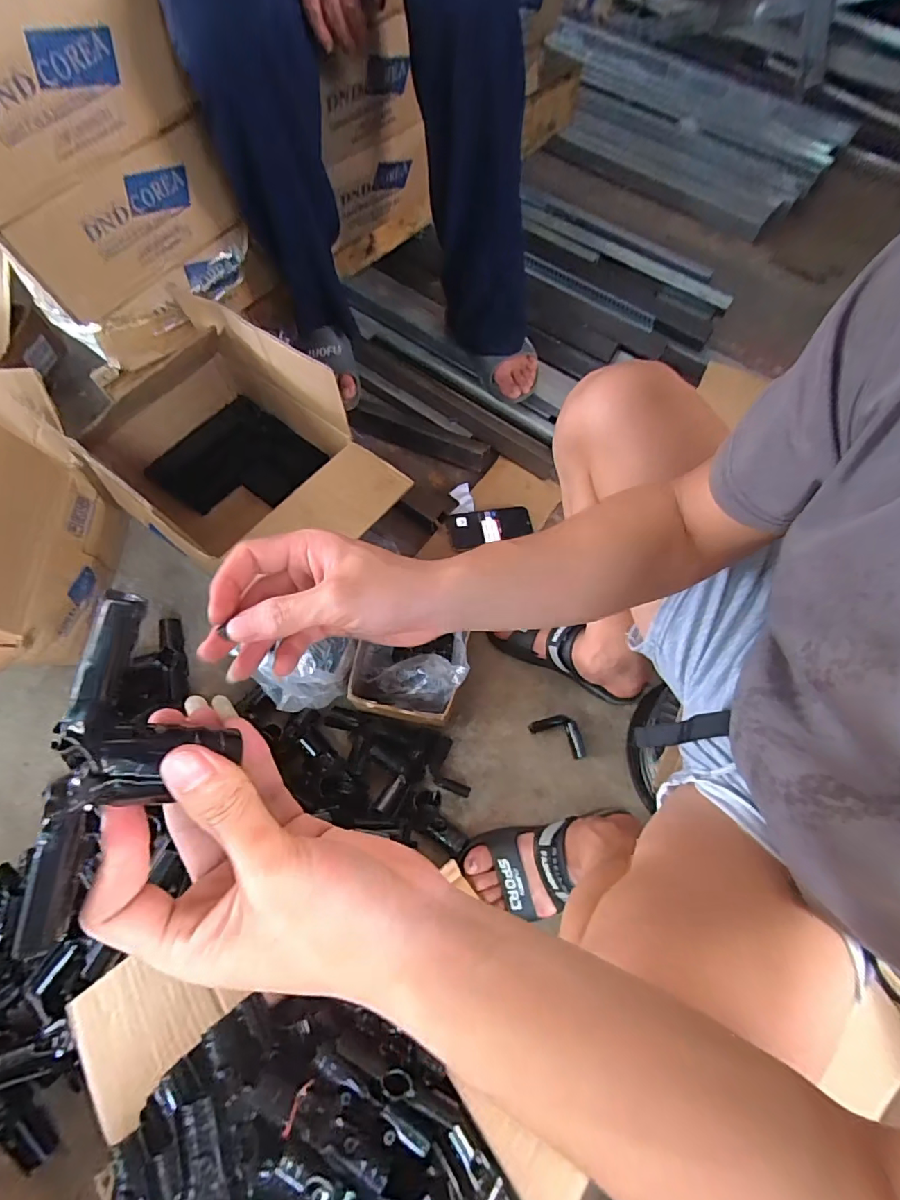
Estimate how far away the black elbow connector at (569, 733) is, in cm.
73.4
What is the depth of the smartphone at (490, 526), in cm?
87.0
